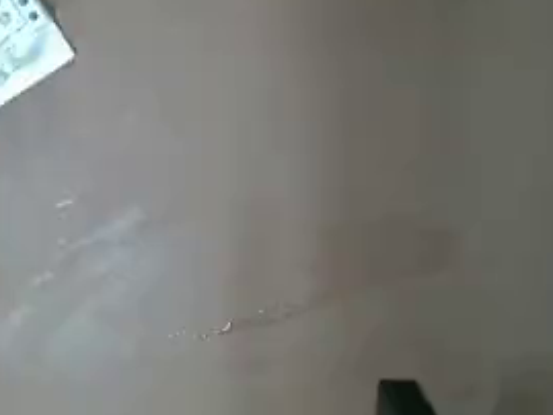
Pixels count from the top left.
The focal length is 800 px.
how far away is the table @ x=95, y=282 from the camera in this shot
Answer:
Maybe 0.618 m.
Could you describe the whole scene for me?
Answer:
A mostly bare, greyish-brown surface fills the view, with a hazy patch of glare on the left and a few small shiny marks. Part of a pale, flat object with dark spots pokes in at the top left, and a dark shape juts up from the bottom edge.
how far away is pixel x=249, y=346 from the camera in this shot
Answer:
That's 0.642 m.
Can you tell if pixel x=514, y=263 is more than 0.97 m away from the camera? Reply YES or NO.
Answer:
NO
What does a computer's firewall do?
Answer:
Blocks unwanted network traffic
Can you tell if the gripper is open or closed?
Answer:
No, too little of it is visible.
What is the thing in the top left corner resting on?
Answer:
The pale, flat object with dark spots is on a smooth greyish-brown surface.
